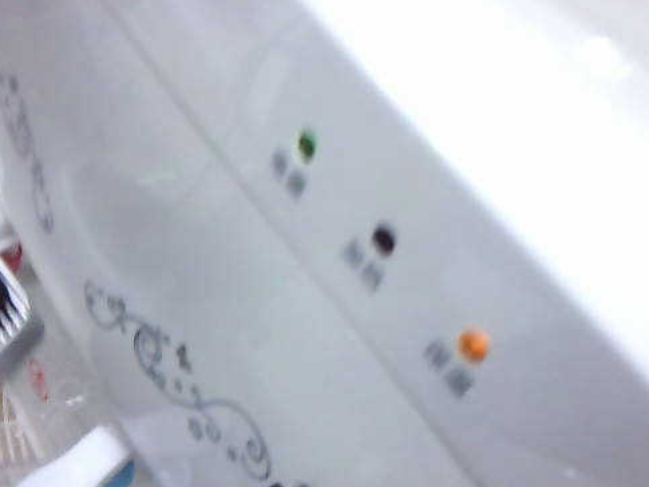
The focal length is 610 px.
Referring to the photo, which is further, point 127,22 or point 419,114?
point 127,22

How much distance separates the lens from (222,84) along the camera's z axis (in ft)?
0.420

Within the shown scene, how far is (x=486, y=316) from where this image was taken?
0.317 feet

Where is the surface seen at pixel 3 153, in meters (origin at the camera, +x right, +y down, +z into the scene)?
(-0.114, -0.032, 0.221)

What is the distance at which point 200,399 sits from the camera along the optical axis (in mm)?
160

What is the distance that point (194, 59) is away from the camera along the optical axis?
13.2 cm

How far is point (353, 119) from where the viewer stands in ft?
0.348

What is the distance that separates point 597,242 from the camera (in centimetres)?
9.0

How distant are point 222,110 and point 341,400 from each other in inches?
2.58

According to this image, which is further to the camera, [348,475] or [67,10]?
[67,10]

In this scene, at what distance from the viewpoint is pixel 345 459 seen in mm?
127

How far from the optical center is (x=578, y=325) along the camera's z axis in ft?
0.285

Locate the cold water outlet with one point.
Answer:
(107,484)

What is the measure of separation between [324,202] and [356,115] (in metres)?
0.018

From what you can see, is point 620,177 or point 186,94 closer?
point 620,177

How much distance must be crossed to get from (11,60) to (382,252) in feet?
0.513

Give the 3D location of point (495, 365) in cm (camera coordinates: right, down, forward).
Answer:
(2.8, 2.0, 9.8)
